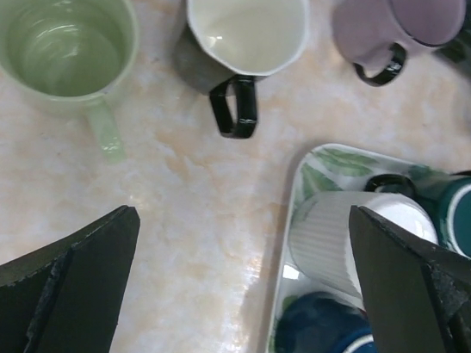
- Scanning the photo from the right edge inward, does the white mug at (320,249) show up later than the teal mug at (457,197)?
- yes
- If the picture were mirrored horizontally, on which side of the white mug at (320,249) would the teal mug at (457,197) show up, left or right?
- left
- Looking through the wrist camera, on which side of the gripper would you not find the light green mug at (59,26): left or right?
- right
